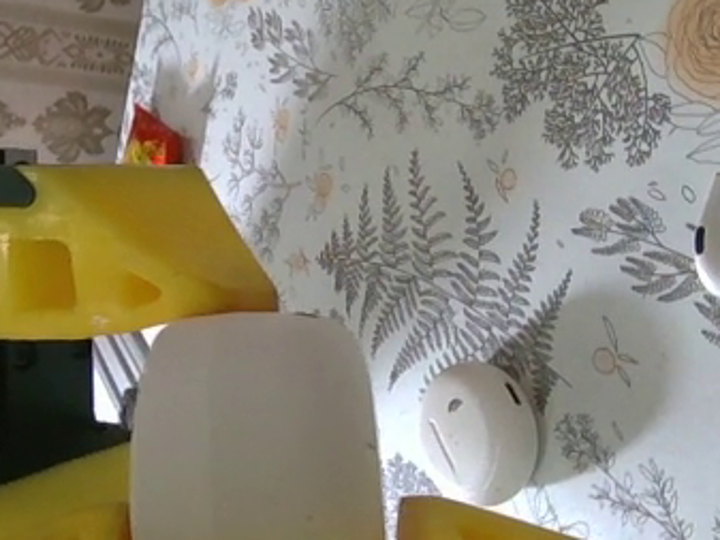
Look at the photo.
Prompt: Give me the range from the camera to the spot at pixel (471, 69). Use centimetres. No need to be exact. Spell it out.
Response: thirty-two centimetres

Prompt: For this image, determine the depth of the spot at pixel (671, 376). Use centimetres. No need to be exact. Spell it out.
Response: twenty-five centimetres

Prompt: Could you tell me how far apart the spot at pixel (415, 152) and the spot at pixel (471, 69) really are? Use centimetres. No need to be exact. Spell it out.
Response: four centimetres

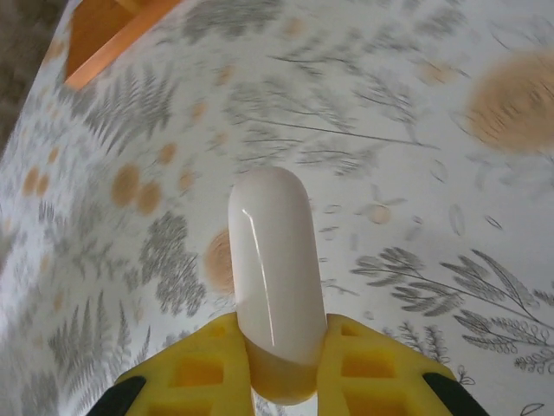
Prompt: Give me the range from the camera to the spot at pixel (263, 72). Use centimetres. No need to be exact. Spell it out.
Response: twenty-four centimetres

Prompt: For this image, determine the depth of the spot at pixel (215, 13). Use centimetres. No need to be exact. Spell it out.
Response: twenty-nine centimetres

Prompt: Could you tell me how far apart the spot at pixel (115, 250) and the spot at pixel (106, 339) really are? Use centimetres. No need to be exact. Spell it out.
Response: seven centimetres

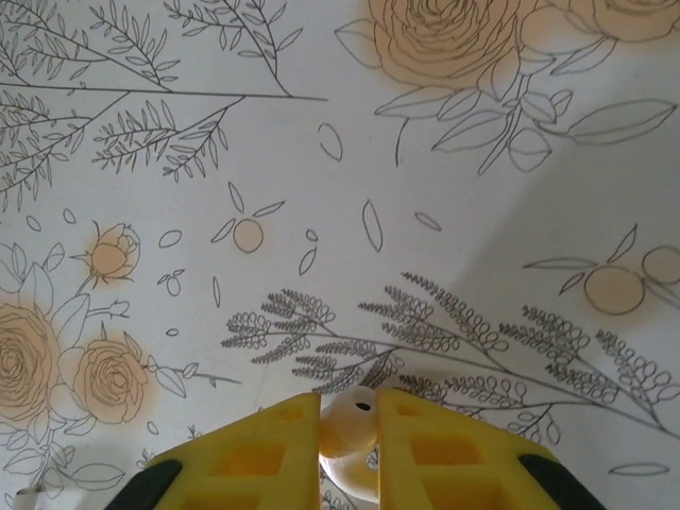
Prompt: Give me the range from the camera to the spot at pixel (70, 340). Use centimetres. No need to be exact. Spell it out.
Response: thirteen centimetres

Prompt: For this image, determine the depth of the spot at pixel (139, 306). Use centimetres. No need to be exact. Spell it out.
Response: twelve centimetres

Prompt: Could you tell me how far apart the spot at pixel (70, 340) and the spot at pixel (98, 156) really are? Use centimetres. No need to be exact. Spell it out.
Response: six centimetres

